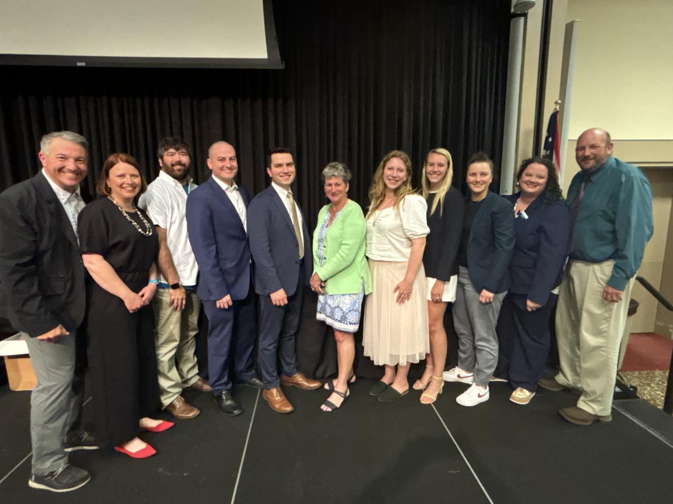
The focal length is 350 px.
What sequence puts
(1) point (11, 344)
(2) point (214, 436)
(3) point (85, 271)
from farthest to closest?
(1) point (11, 344) → (2) point (214, 436) → (3) point (85, 271)

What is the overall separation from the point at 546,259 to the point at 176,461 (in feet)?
7.74

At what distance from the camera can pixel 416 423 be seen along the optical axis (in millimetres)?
2092

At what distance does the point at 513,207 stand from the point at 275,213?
59.6 inches

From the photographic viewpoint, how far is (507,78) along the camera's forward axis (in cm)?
322

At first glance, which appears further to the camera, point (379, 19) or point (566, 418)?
point (379, 19)

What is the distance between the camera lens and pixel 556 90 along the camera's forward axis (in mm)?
3270

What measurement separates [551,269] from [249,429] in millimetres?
2048

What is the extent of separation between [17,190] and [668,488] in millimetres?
3205

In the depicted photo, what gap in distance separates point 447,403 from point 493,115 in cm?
252

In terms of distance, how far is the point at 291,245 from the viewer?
2119 millimetres

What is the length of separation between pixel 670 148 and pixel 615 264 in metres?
3.18

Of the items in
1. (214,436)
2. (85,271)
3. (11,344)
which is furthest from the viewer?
(11,344)

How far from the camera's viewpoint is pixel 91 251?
1604mm

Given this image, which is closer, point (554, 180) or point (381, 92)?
point (554, 180)

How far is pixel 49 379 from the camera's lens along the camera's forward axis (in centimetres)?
159

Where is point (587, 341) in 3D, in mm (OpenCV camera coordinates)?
(1516, 541, 2088)

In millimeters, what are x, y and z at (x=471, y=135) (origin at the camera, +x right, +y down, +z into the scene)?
(1209, -1050, 3105)

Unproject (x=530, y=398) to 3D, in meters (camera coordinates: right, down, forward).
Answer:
(1.29, 0.98, 2.31)

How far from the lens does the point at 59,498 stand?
5.21ft

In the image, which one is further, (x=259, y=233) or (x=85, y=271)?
(x=259, y=233)

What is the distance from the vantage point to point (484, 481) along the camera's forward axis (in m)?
1.68

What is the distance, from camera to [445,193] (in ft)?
7.05
